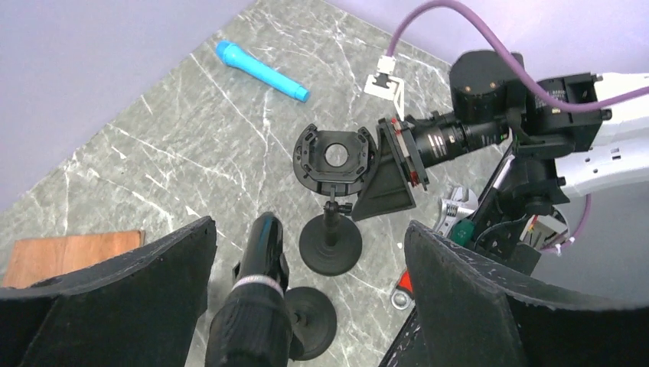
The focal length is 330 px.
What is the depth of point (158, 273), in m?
0.10
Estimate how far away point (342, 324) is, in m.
0.53
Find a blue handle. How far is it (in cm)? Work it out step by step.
Pixel: (230, 53)
Endpoints: (217, 45), (305, 101)
Size in the image = √((305 − 217)² + (101 − 45)²) = 104 px
True size ≈ 23.4 cm
Distance from the camera = focal length × true size ÷ size in the image = 330 × 23.4 ÷ 104 = 74.2 cm
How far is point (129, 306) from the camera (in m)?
0.08
